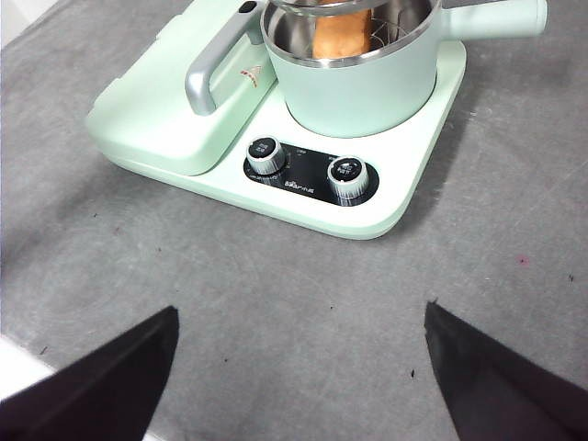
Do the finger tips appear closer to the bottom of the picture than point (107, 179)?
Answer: yes
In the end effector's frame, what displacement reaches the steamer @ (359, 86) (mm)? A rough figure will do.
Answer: right: 47 mm, up: 50 mm, forward: 251 mm
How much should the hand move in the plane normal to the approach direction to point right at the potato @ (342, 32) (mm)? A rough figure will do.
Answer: right: 34 mm, up: 92 mm
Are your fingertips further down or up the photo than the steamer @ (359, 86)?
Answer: down
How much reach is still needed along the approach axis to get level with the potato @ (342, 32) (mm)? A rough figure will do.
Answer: 278 mm
